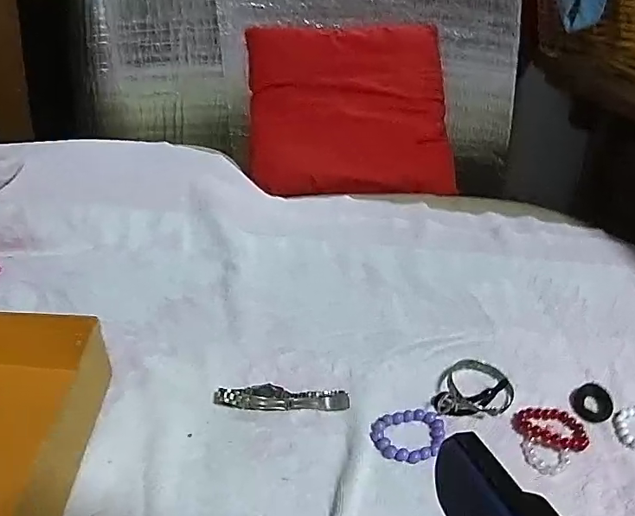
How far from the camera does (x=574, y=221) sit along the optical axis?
35.17 inches

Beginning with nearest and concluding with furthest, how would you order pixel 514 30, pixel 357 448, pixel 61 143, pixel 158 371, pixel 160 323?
pixel 357 448, pixel 158 371, pixel 160 323, pixel 61 143, pixel 514 30

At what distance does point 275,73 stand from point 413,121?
0.296 meters

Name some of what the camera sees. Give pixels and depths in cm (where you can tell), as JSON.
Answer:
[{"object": "red bead bracelet", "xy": [551, 430]}, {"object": "black ring", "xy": [593, 402]}, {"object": "red cushion", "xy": [350, 111], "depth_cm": 100.9}, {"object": "purple bead bracelet", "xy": [408, 436]}, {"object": "metal watch", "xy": [281, 398], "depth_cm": 43.0}, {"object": "dark metal bangle", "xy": [473, 389]}]

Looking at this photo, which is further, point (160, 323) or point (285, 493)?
point (160, 323)

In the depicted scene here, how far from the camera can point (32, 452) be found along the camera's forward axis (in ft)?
1.117

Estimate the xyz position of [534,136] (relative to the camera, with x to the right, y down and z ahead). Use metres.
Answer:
(0.535, -0.290, 1.195)

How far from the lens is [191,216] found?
72.0 cm

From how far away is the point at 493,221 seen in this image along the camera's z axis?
2.609 feet

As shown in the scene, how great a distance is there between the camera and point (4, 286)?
57.8 cm

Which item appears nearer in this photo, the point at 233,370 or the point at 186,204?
the point at 233,370

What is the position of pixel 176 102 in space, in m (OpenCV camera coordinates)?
(-0.316, -0.365, 1.165)

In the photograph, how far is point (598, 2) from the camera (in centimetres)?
70.0

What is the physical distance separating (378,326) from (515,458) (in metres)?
0.200

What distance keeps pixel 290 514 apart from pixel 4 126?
3.273ft

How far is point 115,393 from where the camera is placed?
16.55 inches

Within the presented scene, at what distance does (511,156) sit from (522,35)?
29.3cm

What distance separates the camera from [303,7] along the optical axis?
1.068 metres
